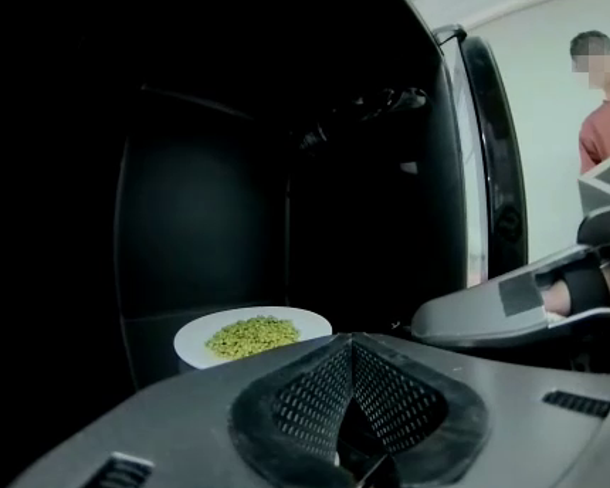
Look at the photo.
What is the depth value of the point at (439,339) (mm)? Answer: It's 86 millimeters away.
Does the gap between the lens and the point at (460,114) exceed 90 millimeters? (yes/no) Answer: Yes.
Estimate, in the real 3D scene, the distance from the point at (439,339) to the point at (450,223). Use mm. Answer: Approximately 149 millimeters.
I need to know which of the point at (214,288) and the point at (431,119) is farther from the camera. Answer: The point at (214,288) sits farther back.
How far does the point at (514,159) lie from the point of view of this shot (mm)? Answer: It's about 144 millimeters away.
